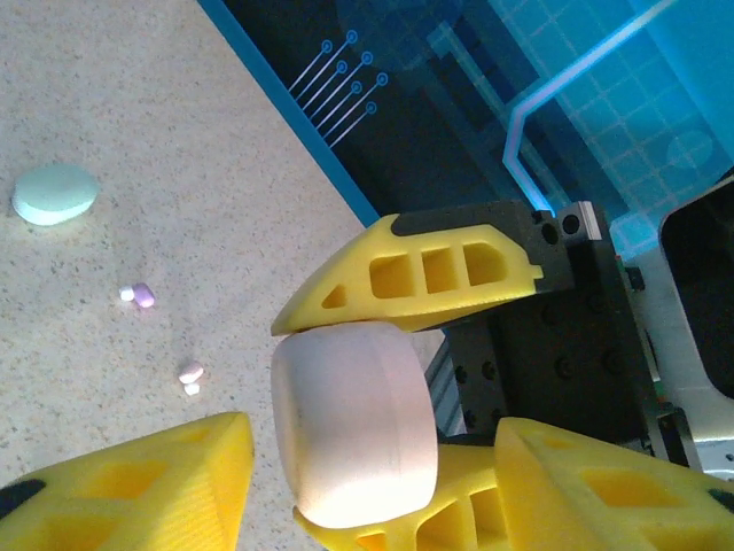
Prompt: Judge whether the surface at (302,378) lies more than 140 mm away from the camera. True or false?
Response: False.

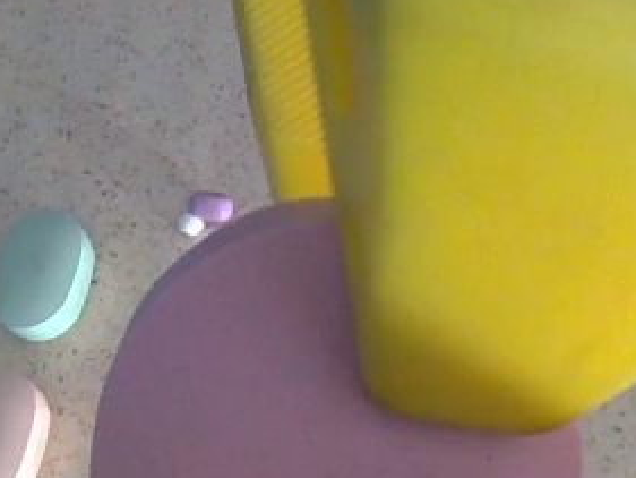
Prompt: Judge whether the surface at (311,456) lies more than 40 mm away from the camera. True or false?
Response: True.

